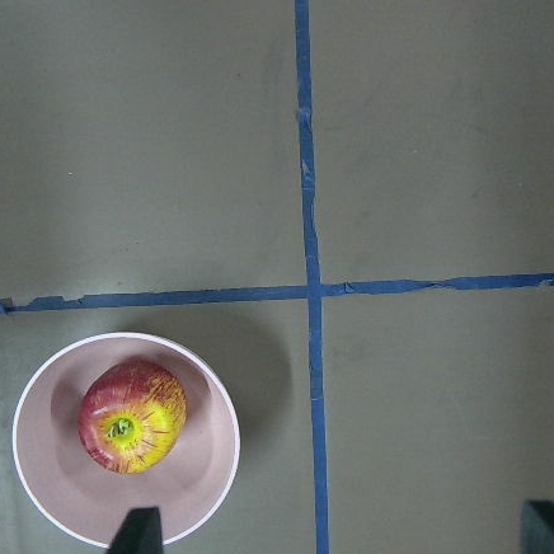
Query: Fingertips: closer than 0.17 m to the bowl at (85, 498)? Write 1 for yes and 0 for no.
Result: 0
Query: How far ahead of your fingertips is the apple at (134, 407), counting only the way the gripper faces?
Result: Close to 23.7 cm.
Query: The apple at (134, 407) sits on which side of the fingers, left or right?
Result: I'm going with left.
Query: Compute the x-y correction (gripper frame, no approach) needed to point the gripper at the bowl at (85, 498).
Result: To line the gripper up with the bowl at (85, 498) in its own frame, it should move 16.3 cm to the left and 10.6 cm down.
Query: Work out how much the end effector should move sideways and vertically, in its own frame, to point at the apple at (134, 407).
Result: Shift 12.1 cm to the left and 3.3 cm down.
